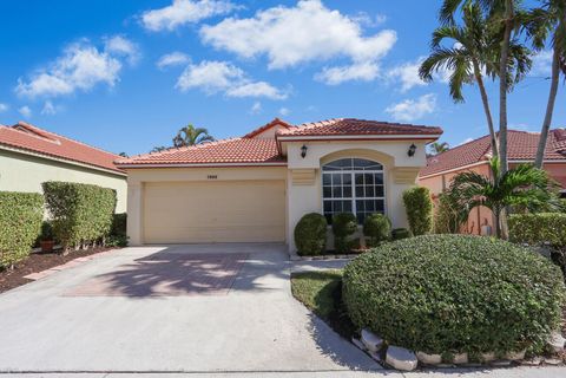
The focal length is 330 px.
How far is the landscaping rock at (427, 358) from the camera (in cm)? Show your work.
Edges: (416, 356), (441, 359)
Physical size ≈ 33.7 cm
Apparent size = √((441 − 416)² + (359 − 356)²) = 25 px
Distance from the camera = focal length × physical size / apparent size = 330 × 33.7 / 25 = 444.8 cm
